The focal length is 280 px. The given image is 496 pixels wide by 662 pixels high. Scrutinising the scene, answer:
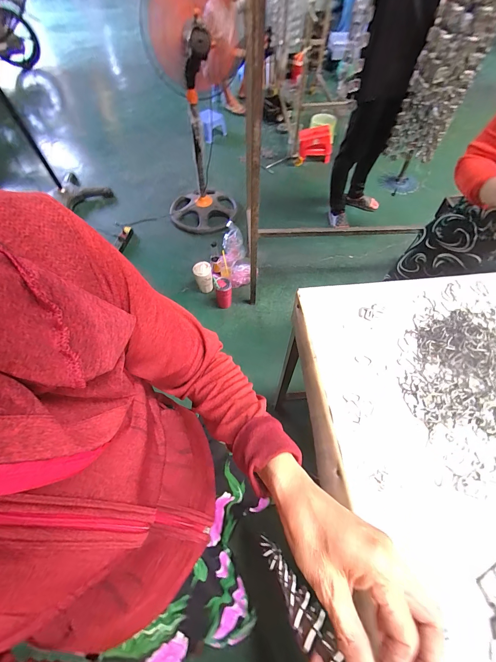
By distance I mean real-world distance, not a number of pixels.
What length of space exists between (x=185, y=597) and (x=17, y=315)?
446 millimetres

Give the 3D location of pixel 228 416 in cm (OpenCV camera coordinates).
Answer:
(-2.2, 9.4, 30.2)

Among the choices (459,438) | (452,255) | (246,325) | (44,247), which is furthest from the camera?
(246,325)

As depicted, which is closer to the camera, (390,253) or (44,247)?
(44,247)

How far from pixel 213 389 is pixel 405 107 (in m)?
1.842

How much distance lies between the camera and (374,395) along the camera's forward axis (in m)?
0.469

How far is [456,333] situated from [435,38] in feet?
3.172

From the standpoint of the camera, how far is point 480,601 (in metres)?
0.337

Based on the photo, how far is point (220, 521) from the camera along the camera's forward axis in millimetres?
452

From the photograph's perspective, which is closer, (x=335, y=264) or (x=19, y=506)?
(x=19, y=506)

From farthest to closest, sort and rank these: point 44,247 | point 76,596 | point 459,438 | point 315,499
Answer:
point 459,438 → point 76,596 → point 315,499 → point 44,247

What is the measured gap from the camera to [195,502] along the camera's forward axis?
36.6cm

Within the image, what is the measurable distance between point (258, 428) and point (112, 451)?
14.1 cm

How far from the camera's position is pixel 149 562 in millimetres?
309

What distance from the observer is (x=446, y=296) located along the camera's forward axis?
590mm

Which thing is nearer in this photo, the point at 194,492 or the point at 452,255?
the point at 194,492

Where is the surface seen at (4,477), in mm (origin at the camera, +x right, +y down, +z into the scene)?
(-124, 74, 140)

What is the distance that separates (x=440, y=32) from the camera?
32.43 inches

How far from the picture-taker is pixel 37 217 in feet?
0.595

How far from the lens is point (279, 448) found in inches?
10.07

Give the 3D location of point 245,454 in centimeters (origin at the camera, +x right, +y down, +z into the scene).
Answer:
(-0.3, 11.8, 26.4)

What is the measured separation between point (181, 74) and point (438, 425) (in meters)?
1.775

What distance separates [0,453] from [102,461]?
12.4 centimetres
